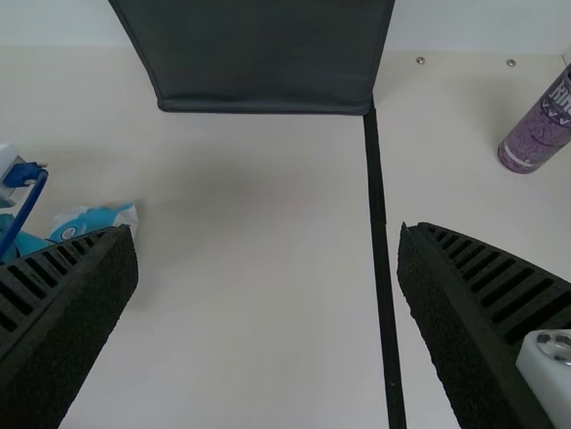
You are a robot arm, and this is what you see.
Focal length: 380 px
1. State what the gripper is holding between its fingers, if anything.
nothing
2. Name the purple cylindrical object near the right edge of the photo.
a can or canister
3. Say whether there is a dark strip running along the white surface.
yes
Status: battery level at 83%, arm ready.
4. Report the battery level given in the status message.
83%
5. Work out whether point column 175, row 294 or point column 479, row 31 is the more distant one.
Point column 479, row 31.
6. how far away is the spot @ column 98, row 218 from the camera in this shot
43.7 cm.
